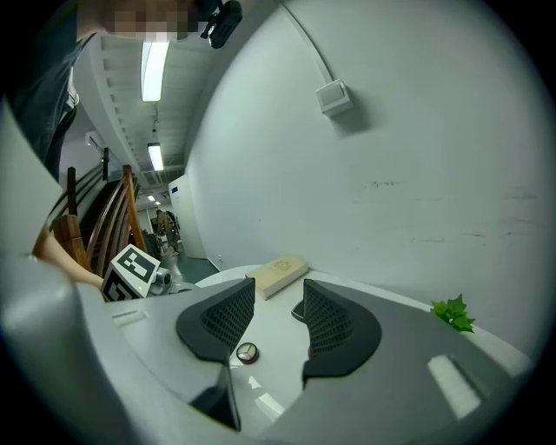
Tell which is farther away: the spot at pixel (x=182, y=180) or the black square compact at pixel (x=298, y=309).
the spot at pixel (x=182, y=180)

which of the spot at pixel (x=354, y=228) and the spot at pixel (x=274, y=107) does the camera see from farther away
the spot at pixel (x=274, y=107)

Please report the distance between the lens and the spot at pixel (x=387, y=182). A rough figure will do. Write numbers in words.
eleven inches

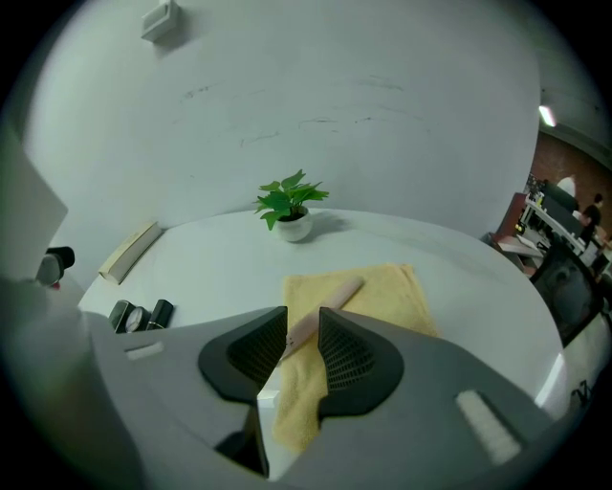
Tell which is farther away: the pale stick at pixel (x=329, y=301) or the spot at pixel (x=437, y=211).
the spot at pixel (x=437, y=211)

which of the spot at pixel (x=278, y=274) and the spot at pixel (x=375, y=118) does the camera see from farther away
the spot at pixel (x=375, y=118)

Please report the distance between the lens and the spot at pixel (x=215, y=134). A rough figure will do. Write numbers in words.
ten inches

